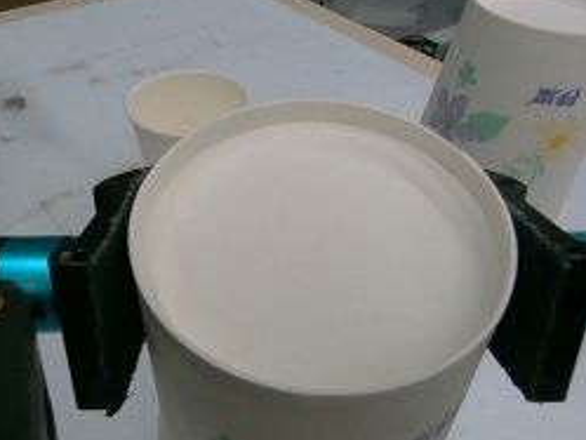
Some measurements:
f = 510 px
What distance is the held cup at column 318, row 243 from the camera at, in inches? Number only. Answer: 3
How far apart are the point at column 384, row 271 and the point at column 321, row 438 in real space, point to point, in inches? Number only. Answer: 1
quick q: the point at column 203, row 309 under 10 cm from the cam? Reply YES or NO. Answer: YES.
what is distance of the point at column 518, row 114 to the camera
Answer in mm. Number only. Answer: 176
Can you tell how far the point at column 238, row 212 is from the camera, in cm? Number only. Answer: 8
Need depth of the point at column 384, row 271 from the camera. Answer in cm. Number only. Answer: 8
